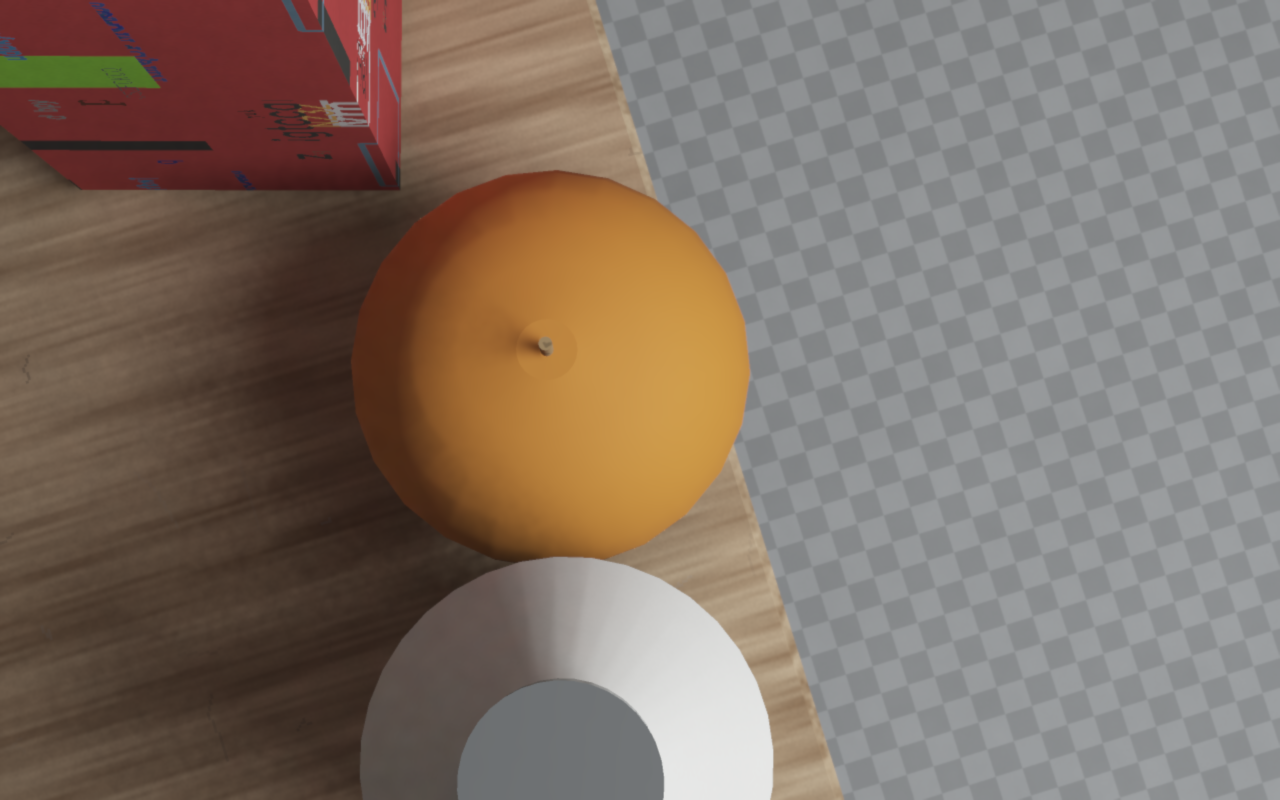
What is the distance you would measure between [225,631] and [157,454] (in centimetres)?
4.1

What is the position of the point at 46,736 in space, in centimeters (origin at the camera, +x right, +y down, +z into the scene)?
(-12.6, 7.1, 52.0)

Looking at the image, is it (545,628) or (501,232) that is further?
(501,232)

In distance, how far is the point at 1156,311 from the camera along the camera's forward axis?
1344mm

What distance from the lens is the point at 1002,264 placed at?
1.345m

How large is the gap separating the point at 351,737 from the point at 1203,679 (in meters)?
0.889

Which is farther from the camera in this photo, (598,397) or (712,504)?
(712,504)

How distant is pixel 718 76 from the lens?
1.352 metres

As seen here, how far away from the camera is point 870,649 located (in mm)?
1325

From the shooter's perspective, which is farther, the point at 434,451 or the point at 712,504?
the point at 712,504

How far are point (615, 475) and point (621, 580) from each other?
2.32 inches

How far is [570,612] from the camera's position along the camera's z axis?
1.289 ft

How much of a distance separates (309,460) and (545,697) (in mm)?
182

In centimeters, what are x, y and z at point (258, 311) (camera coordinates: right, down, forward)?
(-8.2, -1.9, 52.8)

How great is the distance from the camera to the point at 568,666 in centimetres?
37.9

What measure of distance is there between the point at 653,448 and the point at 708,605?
7.2 centimetres

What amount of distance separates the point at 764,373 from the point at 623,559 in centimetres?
81.8

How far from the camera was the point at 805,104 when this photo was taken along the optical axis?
135.1 centimetres

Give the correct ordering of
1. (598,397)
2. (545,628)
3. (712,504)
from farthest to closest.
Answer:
(712,504), (598,397), (545,628)

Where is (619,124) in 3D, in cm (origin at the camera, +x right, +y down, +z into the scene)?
(-0.4, -6.0, 53.3)

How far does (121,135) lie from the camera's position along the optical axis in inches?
18.48

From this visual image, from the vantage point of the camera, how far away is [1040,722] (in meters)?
1.323

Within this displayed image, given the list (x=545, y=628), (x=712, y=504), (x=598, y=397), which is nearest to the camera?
(x=545, y=628)
